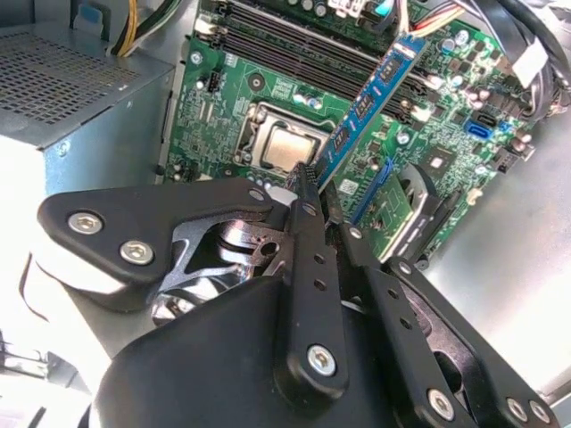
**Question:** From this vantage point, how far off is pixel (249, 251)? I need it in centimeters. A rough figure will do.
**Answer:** It's 12 cm away.

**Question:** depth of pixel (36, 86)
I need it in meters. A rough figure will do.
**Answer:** Depth: 0.16 m.

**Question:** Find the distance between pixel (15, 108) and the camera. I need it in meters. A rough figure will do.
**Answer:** That's 0.14 m.

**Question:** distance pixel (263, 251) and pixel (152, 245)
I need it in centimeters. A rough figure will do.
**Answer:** Around 5 cm, point to point.

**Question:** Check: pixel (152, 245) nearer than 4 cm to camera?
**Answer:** No.

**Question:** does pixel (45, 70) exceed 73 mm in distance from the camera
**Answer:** Yes.

